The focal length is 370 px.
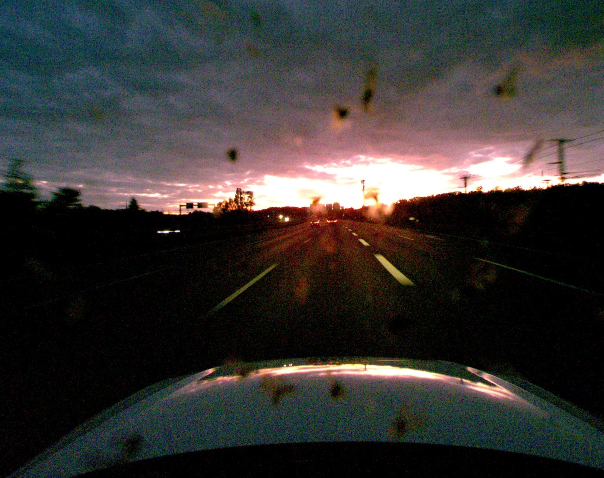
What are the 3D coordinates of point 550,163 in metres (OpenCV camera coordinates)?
(33.87, -10.04, 47.78)

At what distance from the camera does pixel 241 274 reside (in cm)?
1100

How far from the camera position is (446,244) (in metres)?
19.3

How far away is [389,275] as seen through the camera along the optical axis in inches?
386

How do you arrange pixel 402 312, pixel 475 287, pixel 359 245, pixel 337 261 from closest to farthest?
1. pixel 402 312
2. pixel 475 287
3. pixel 337 261
4. pixel 359 245

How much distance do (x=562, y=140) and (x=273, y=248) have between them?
4727cm

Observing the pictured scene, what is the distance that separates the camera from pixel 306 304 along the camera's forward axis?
22.5 feet

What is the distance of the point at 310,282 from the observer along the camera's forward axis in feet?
30.0

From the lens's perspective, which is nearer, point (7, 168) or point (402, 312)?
point (402, 312)

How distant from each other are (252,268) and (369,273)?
159 inches

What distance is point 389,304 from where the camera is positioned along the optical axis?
6.63 meters

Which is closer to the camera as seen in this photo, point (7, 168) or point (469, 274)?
point (469, 274)

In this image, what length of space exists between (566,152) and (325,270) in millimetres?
51780

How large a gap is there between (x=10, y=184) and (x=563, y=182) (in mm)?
69128

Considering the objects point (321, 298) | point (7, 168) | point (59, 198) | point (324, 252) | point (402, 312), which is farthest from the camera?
point (59, 198)

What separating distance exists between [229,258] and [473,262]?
947 cm

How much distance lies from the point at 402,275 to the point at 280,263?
5.09 metres

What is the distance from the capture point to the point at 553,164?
1884 inches

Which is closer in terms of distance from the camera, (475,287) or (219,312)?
(219,312)

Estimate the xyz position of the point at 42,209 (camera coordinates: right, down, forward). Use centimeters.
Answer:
(-3192, -365, 4855)

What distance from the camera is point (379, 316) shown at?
19.2 ft

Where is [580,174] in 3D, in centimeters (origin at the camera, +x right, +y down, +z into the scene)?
(3743, -849, 4694)

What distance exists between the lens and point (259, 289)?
8.57 m
